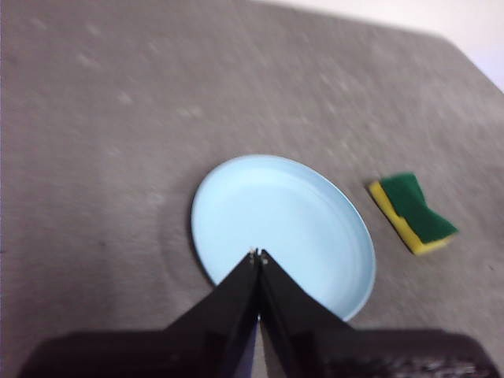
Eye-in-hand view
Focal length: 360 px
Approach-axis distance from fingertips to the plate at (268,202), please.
Roughly 25.8 centimeters ahead of the tips.
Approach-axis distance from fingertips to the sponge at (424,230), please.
Roughly 27.6 centimeters ahead of the tips.
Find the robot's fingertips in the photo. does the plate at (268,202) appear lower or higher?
The plate at (268,202) is higher in the photo.
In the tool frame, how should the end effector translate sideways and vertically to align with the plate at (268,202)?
Move 1.2 centimeters to the right and 8.4 centimeters down.
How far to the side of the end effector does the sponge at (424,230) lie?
20.1 centimeters to the right, roughly.
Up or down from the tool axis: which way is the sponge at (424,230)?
Shift down.
